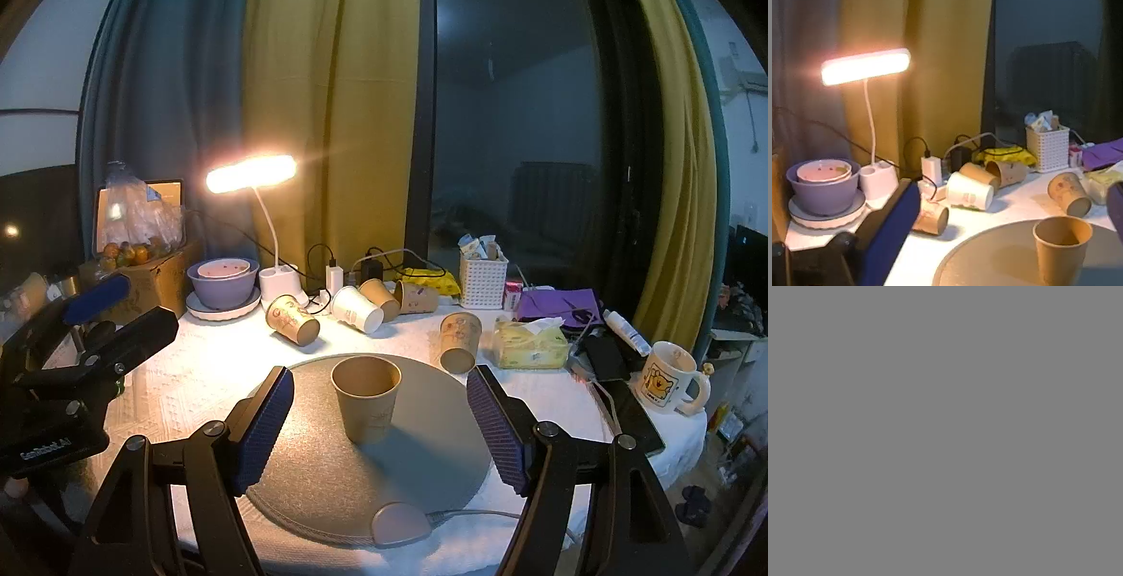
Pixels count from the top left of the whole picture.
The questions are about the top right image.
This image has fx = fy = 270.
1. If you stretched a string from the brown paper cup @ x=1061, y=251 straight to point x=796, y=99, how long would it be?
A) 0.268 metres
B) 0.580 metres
B) 0.580 metres
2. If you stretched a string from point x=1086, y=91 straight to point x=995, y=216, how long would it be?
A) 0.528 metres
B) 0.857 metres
B) 0.857 metres
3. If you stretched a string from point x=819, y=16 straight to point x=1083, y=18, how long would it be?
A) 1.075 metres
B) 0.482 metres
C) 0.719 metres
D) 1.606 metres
A) 1.075 metres
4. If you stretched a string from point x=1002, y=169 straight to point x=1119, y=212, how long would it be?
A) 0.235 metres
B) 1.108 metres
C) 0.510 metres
C) 0.510 metres
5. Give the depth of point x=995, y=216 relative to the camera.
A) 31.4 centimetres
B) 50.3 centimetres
B) 50.3 centimetres
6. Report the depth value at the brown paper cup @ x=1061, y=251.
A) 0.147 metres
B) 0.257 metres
B) 0.257 metres
